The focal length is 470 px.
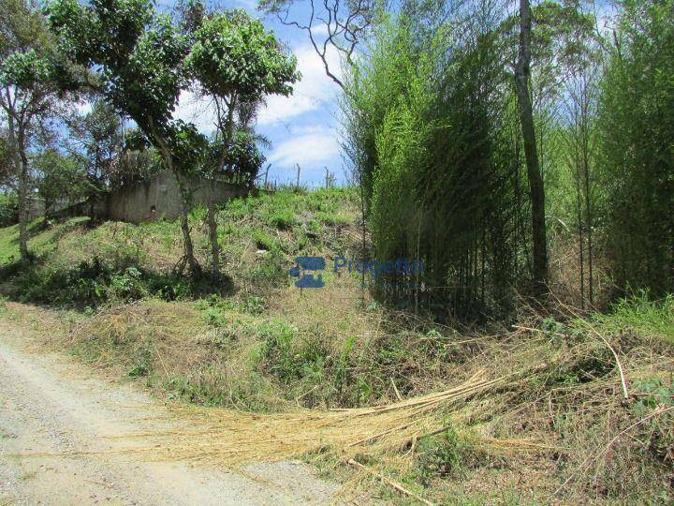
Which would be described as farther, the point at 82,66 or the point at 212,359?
the point at 82,66

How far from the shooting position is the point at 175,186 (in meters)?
13.9

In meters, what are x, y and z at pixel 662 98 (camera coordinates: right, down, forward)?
(3.53, -1.67, 5.12)

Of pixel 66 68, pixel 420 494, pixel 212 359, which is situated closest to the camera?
pixel 420 494

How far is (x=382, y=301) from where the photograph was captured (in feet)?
20.5

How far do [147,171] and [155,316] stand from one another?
33.3 ft

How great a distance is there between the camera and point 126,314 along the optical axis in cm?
709

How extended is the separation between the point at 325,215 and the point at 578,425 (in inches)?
409

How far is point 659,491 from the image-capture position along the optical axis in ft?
9.16

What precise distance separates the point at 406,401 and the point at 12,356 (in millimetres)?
5158

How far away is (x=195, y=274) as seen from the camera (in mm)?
9398

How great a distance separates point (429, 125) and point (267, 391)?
353 cm

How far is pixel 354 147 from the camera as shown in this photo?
6.60m

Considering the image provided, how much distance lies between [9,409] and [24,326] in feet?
12.4

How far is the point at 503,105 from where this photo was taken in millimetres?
6262

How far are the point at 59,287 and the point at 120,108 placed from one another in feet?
11.9

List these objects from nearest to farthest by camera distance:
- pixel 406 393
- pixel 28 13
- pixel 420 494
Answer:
pixel 420 494, pixel 406 393, pixel 28 13

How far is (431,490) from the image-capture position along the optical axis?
314cm

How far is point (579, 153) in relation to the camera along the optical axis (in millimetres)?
5953

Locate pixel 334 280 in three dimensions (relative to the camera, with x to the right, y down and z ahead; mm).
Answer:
(-48, 561, 9602)

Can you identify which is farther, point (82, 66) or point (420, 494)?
point (82, 66)

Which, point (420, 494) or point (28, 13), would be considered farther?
point (28, 13)

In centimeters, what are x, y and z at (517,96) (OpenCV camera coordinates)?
(246, -213, 645)
